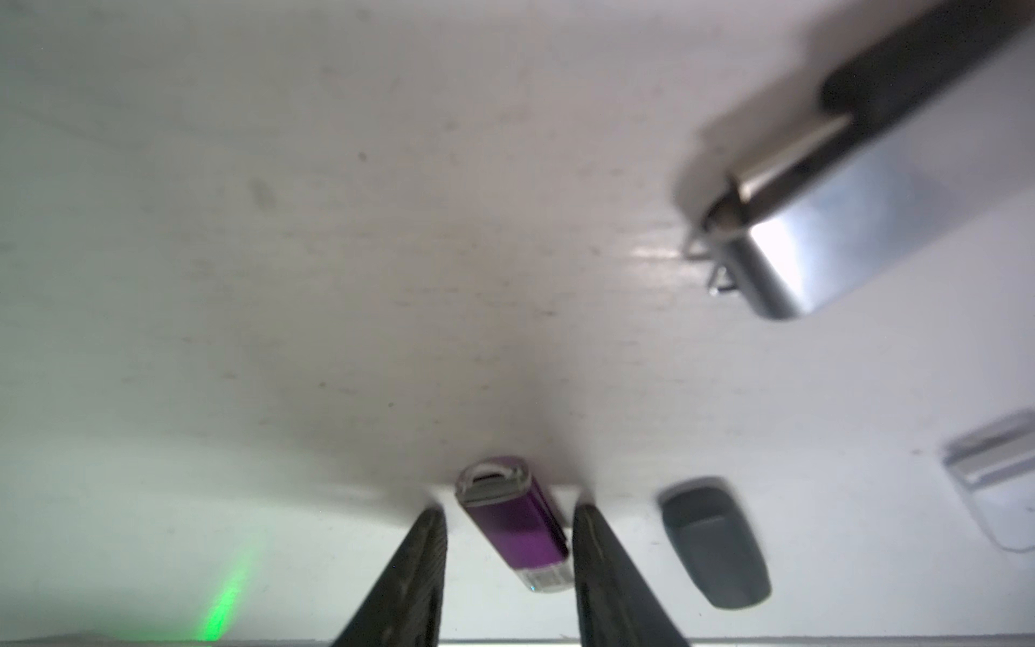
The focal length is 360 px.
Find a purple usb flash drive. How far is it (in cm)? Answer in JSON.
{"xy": [501, 497], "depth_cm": 8.0}
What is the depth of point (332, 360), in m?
0.065
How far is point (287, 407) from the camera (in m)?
0.072
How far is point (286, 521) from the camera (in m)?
0.095
